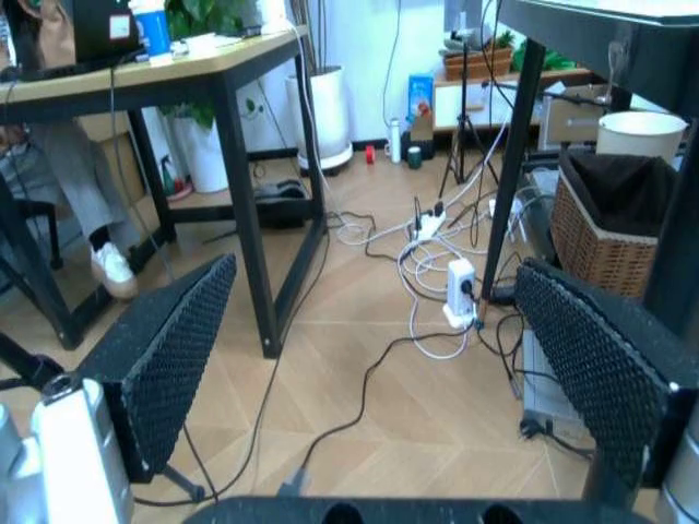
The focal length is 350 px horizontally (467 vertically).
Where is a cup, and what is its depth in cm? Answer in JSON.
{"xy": [156, 26], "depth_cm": 91.8}
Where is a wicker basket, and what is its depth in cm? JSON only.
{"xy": [613, 261], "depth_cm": 91.5}
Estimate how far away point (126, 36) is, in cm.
118.7
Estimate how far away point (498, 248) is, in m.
1.034
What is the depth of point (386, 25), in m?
2.325
